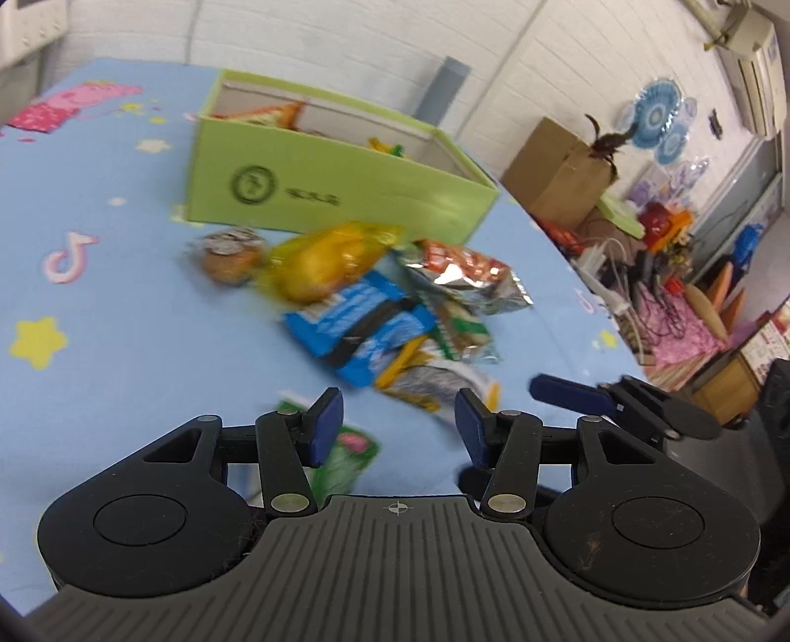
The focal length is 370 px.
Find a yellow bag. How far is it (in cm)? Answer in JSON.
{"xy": [326, 261], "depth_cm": 23.9}
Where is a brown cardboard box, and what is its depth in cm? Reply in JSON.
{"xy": [557, 173], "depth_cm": 86.6}
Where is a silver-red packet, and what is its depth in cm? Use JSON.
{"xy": [463, 276], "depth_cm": 29.0}
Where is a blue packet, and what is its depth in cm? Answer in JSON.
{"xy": [355, 326], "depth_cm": 23.7}
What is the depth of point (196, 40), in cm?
47.5
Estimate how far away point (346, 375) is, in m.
0.22
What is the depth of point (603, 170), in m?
0.89
